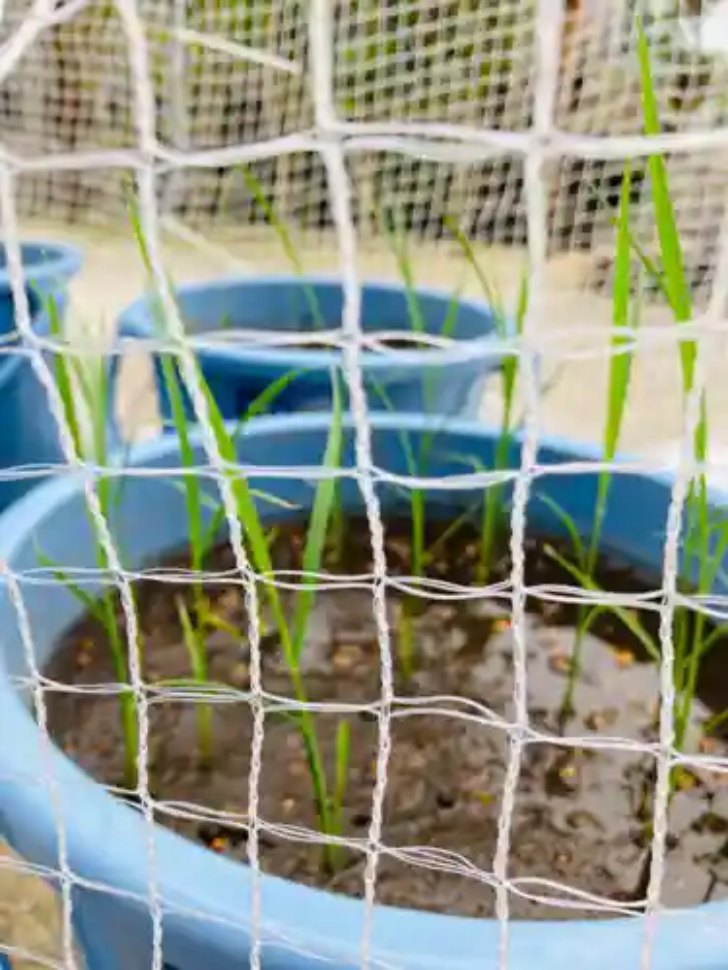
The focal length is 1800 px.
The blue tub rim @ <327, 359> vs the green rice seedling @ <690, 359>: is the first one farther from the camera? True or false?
True
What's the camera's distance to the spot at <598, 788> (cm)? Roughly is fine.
Approximately 124 centimeters
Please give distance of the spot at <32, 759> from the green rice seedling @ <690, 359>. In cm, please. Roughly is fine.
Approximately 47 centimeters
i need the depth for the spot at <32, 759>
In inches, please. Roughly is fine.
Approximately 44 inches
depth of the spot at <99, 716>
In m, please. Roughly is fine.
Approximately 1.29 meters
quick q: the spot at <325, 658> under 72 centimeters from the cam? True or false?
False
